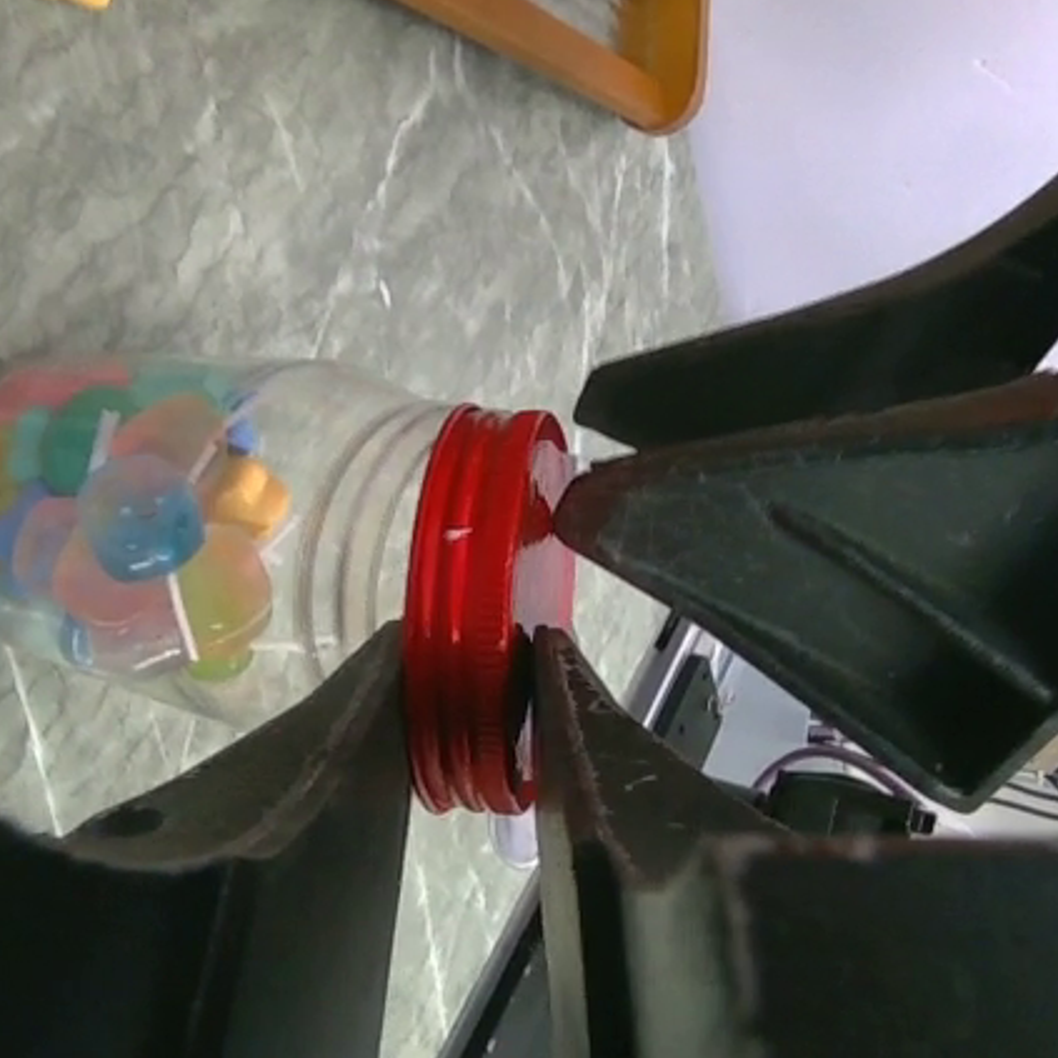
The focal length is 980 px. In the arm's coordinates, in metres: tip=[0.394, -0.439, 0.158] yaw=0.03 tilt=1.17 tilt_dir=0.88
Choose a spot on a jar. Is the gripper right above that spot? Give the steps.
Jar: at (181, 531)
Spot straight below the gripper: (273, 610)
Offset right in the picture ≈ -0.004 m
Offset up in the picture ≈ 0.013 m
Picture right, in the arm's axes = (cos(yaw), sin(yaw)) = (cos(0.03), sin(0.03)) = (1.000, 0.030)
Picture up, in the arm's axes = (-sin(yaw), cos(yaw)) = (-0.030, 1.000)
Move = offset right · picture right + offset up · picture up = -0.004 · (1.000, 0.030) + 0.013 · (-0.030, 1.000) = (-0.004, 0.013) m
Goal = tip + move = (0.394, -0.439) + (-0.004, 0.013) = (0.390, -0.426) m
Length of the move = √((-0.004)² + 0.013²) = 0.014 m
Lined up (within 0.02 m)? 0.014 < 0.02, so yes
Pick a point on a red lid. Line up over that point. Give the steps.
Red lid: at (493, 571)
Spot straight below the gripper: (273, 610)
Offset right in the picture ≈ -0.008 m (measured in the arm's xy plane; from this camera angle, the point appears right of the landing spot)
Offset up in the picture ≈ 0.013 m
Picture right, in the arm's axes = (cos(yaw), sin(yaw)) = (cos(0.03), sin(0.03)) = (1.000, 0.030)
Picture up, in the arm's axes = (-sin(yaw), cos(yaw)) = (-0.030, 1.000)
Move = offset right · picture right + offset up · picture up = -0.008 · (1.000, 0.030) + 0.013 · (-0.030, 1.000) = (-0.008, 0.013) m
Goal = tip + move = (0.394, -0.439) + (-0.008, 0.013) = (0.386, -0.426) m
Length of the move = √((-0.008)² + 0.013²) = 0.015 m
Lined up already (within 0.02 m)? 0.015 < 0.02, so yes
